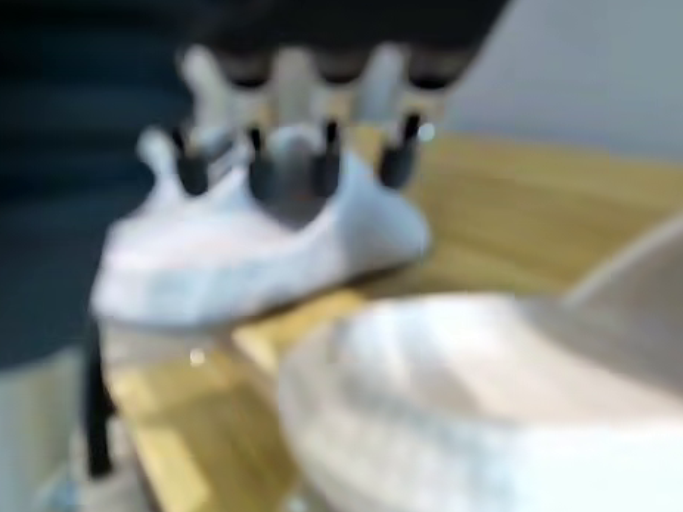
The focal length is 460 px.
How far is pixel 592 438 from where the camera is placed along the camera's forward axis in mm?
136

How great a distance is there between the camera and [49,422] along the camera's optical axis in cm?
7.3

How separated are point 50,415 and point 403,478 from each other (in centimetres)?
10.3

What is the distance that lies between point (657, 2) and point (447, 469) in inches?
16.07

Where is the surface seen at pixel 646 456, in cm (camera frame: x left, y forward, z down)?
(-8.2, 13.2, 5.4)

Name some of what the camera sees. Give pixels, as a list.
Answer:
- slipper (518,437)

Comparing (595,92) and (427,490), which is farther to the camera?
(595,92)

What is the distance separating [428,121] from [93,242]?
0.332 feet

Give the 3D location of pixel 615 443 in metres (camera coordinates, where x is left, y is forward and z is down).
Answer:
(-0.075, 0.134, 0.052)

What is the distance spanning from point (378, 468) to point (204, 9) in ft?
0.437

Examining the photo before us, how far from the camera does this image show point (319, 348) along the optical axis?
0.181 m

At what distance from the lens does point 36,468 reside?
0.075m

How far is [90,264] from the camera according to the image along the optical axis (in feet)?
0.202

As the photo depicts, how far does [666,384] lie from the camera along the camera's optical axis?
0.180 meters

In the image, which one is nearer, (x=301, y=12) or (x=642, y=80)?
(x=301, y=12)

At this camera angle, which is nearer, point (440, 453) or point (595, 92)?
point (440, 453)

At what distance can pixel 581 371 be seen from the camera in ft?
0.626

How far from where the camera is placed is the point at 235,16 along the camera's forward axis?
67 millimetres
